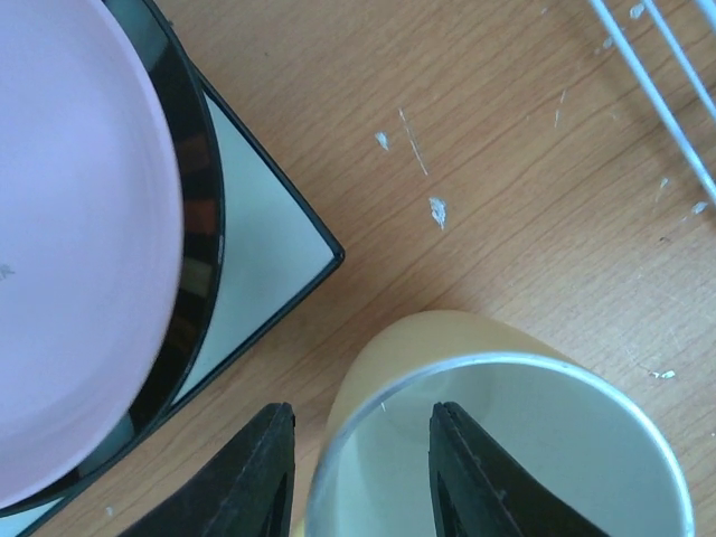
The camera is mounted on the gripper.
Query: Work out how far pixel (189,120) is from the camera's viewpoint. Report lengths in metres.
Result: Pixel (189,120) sits about 0.141m away.
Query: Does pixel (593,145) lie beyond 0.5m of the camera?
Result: no
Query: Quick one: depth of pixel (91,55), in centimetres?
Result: 14.1cm or so.
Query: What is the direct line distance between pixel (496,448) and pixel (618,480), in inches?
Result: About 2.3in, straight-line.
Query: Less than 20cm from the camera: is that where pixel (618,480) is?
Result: yes
